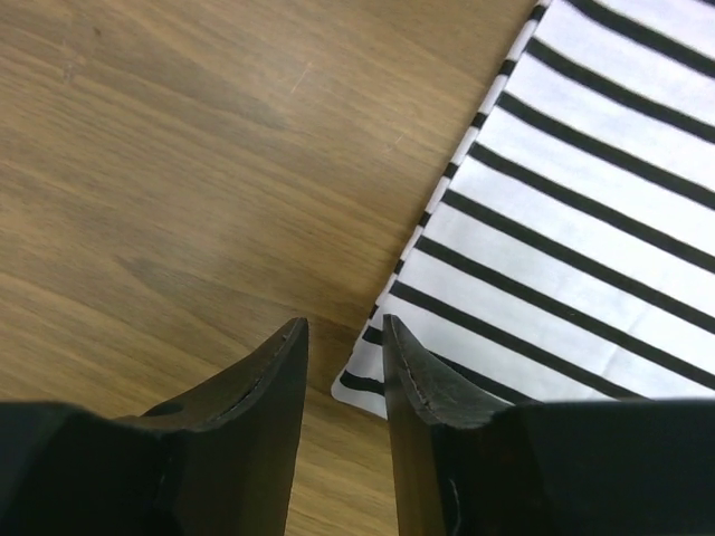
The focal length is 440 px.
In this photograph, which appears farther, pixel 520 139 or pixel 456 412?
pixel 520 139

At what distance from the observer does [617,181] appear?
0.15m

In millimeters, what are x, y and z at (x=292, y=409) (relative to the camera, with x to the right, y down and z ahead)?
(-17, 34, 109)

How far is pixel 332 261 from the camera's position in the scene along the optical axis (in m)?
0.16

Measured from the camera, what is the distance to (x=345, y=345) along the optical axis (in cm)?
16.9

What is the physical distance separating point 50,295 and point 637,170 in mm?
223

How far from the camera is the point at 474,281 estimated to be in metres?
0.16

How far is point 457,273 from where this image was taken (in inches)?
6.37

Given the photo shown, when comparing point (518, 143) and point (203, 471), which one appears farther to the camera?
point (518, 143)

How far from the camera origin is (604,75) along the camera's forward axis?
0.483ft

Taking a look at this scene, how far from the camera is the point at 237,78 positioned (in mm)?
153

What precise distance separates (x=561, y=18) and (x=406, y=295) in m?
0.11

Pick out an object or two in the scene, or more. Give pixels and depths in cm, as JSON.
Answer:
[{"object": "bare brown wooden table", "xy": [168, 145], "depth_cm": 15.9}]

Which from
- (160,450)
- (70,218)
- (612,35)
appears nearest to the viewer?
(160,450)

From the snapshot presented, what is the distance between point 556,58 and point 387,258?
8.9 cm

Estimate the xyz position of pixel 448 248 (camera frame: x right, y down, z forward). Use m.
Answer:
(0.032, -0.008, 0.160)

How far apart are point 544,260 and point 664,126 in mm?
60

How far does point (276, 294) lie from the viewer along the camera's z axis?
0.547ft
